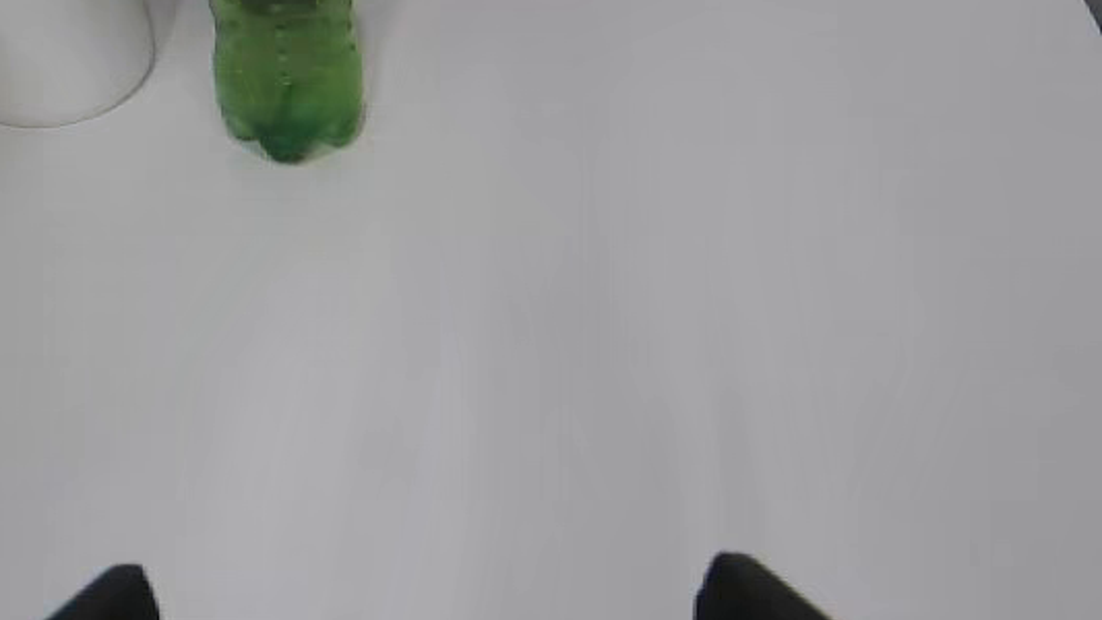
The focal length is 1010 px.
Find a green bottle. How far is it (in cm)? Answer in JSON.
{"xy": [286, 38], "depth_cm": 35.2}
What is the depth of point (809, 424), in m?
0.325
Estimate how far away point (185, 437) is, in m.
0.319
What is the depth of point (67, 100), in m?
0.392
